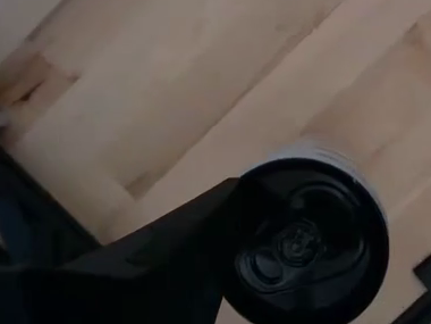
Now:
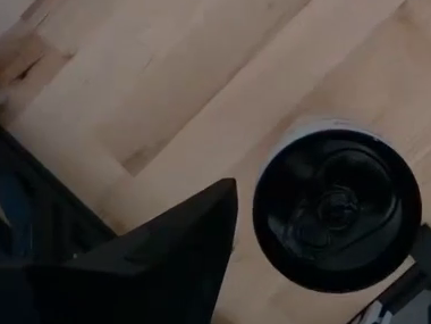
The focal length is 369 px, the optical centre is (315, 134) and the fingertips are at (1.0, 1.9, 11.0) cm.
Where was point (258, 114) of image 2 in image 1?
[263, 137]
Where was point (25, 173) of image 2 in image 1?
[26, 198]
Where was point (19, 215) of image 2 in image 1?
[18, 241]
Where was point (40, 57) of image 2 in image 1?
[44, 79]
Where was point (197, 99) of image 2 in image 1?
[202, 122]
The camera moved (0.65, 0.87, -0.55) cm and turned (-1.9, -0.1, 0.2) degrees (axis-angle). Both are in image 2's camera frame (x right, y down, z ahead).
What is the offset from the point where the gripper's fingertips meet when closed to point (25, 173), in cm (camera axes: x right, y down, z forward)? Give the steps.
In image 1: (26, 198)
Lens distortion: small, but the parallax is too slight for a reliable depth
Estimated depth ≈ 25.7 cm
Right of the camera ≈ -20.5 cm
Down from the camera ≈ 2.7 cm
Offset = (right, down, depth) - fingertips = (-20.5, 2.7, 25.7) - (1.0, 1.9, 11.0) = (-21.5, 0.8, 14.7) cm
If I closed now, would that point be between the fingertips? no
